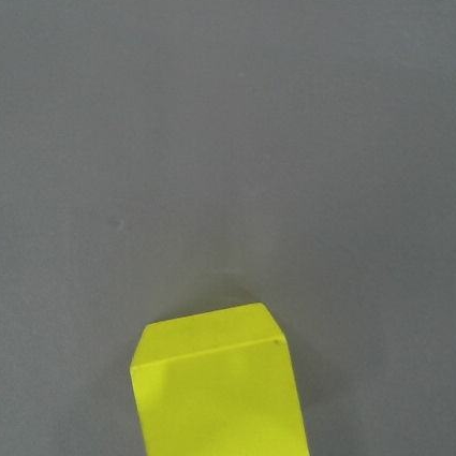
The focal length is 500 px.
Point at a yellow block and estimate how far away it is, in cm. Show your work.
Position in the image: (212, 378)
Edges: (138, 407), (293, 377)
Size in the image = sqrt((293 - 138)^2 + (407 - 377)^2) = 158 px
Actual size ≈ 4.8 cm
Depth = focal length * actual size / size in the image = 500 * 4.8 / 158 = 15.2 cm
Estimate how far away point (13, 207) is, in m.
0.202
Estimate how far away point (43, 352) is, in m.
0.204
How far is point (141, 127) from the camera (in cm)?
20.3
